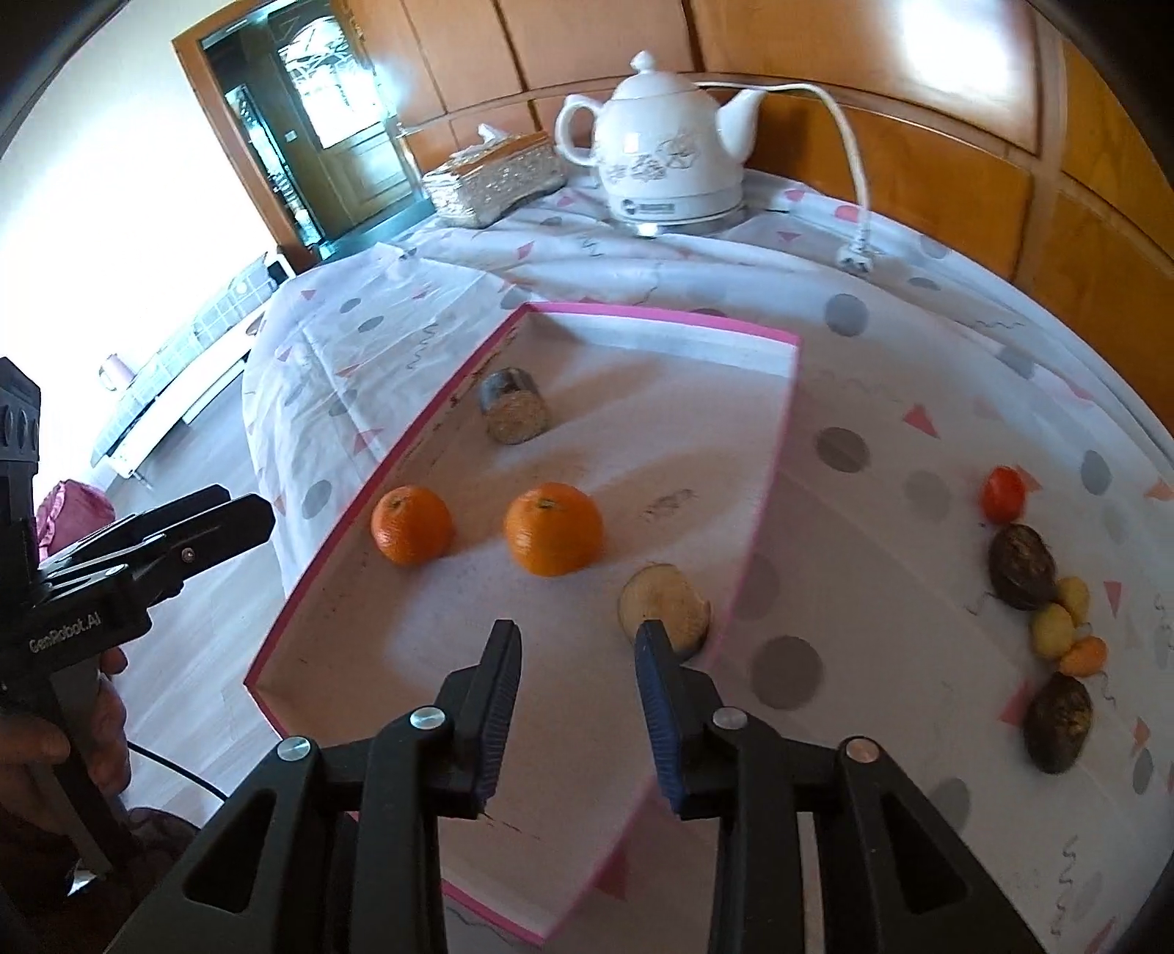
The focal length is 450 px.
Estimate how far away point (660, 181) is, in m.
0.329
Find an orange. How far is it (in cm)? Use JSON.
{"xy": [552, 525], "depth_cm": 17.8}
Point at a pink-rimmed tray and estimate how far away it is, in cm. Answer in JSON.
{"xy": [670, 409], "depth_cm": 24.1}
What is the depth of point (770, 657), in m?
0.164
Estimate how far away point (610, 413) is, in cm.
25.0
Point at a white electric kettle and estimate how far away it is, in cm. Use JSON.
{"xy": [670, 153], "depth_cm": 30.3}
